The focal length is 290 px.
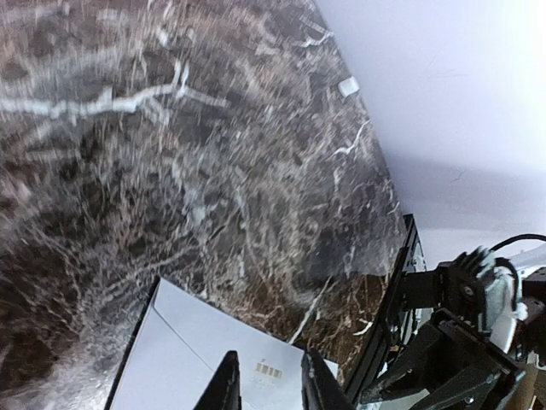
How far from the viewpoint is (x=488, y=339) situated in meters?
0.169

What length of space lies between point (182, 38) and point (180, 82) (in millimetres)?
46

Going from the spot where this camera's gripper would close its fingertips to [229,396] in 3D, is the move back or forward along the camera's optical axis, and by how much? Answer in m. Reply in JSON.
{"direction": "back", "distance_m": 0.027}

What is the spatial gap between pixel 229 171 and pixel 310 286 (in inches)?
5.15

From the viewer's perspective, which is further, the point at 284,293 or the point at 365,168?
the point at 365,168

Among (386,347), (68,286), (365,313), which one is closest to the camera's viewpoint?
(68,286)

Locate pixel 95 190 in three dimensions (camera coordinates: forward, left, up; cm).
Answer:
(13.9, 9.1, 0.8)

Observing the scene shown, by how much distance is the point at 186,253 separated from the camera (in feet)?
0.575

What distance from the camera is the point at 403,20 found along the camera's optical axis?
17.52 inches

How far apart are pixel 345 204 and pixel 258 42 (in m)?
0.214

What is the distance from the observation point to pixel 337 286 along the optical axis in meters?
0.302

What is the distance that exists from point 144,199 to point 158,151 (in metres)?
0.033

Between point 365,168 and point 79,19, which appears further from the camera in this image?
point 365,168

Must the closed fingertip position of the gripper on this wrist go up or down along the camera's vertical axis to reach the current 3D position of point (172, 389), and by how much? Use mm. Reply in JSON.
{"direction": "down", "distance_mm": 54}

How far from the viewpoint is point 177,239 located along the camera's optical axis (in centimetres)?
17.3

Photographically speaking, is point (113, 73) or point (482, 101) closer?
point (113, 73)

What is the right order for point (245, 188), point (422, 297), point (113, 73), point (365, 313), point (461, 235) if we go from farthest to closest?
point (461, 235)
point (422, 297)
point (365, 313)
point (245, 188)
point (113, 73)

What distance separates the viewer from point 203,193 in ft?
0.636

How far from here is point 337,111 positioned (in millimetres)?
389

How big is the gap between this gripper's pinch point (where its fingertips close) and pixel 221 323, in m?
0.098

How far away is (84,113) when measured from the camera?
138mm

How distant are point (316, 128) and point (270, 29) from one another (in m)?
0.132

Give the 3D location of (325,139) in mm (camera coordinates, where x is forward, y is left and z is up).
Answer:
(342, -72, 80)

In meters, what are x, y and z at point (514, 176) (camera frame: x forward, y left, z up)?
(0.435, -0.497, 0.059)

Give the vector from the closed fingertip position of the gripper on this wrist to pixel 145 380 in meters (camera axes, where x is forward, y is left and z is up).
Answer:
(0.041, 0.069, -0.043)

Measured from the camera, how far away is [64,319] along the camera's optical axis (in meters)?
0.112
